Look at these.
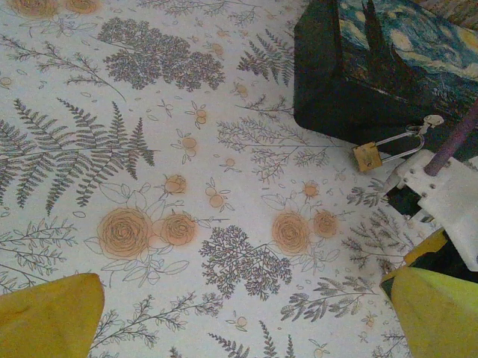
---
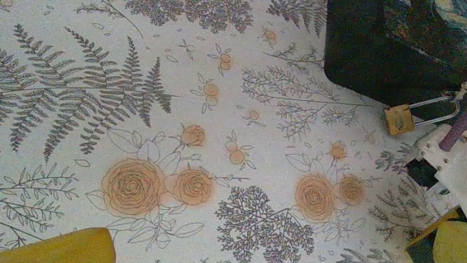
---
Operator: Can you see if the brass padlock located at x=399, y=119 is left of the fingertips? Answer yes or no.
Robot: no
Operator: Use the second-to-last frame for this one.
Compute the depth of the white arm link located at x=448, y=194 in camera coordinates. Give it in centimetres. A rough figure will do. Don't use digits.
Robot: nineteen centimetres
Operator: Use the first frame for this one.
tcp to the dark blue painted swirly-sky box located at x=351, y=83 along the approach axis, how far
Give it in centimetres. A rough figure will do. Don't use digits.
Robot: twenty-one centimetres
